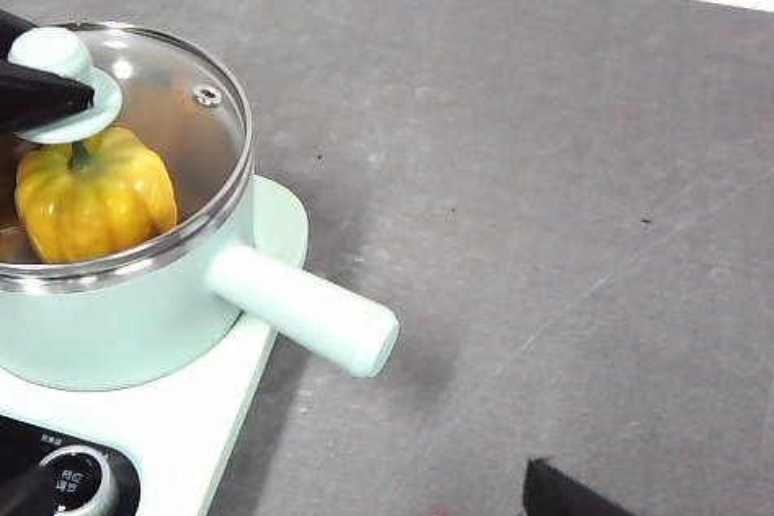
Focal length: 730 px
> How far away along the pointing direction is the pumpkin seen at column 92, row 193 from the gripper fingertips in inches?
Approximately 10.0 in.
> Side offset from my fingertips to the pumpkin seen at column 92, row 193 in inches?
3.8 in left, approximately.
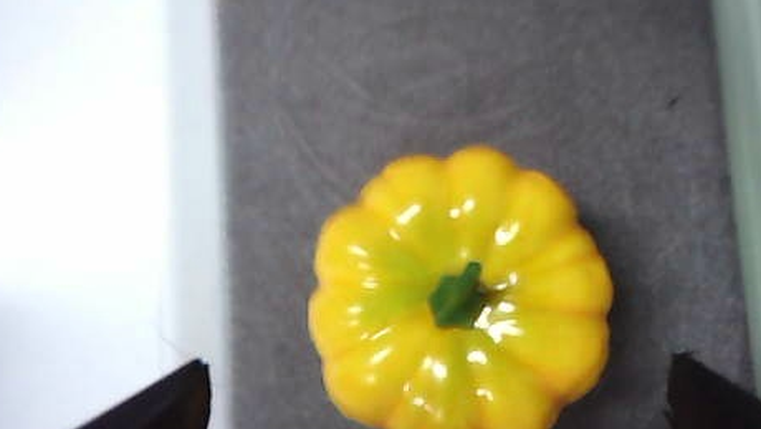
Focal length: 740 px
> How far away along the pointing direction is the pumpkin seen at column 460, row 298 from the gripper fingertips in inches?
Approximately 1.7 in.
